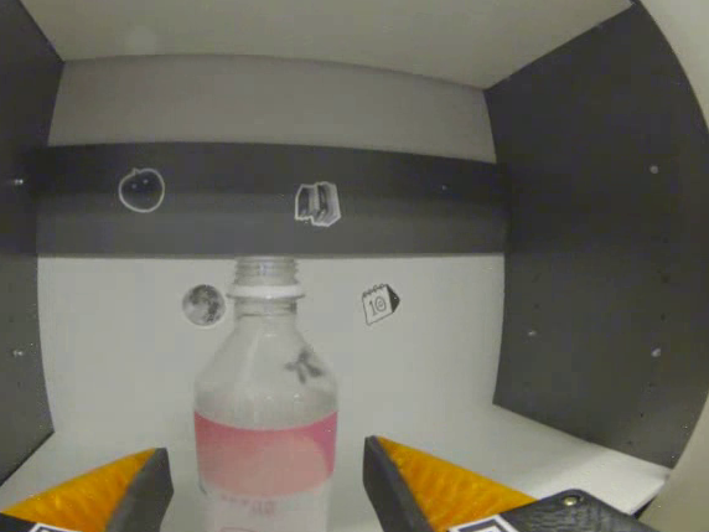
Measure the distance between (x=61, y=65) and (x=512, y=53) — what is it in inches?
19.17

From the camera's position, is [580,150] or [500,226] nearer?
[580,150]

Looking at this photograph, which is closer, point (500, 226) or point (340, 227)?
point (340, 227)

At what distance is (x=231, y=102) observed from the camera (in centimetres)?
34.7

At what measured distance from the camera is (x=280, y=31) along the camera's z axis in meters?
0.314

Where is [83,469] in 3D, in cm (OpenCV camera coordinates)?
(-21.9, 21.1, 24.2)

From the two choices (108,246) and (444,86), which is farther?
(444,86)

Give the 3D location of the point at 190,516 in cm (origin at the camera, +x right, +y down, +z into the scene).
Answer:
(-10.5, 21.6, 22.1)

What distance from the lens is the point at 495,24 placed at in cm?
30.3

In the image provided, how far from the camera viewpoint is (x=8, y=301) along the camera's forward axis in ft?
0.721

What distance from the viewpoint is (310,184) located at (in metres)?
0.376

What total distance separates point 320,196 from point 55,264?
0.267 meters

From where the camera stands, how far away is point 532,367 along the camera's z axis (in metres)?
0.407

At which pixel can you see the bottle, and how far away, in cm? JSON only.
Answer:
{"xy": [264, 442], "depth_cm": 13.6}

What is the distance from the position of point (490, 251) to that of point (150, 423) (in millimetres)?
425

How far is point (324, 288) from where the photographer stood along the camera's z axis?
1.263ft

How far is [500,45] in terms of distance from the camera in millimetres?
343

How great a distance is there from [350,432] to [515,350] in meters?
0.216
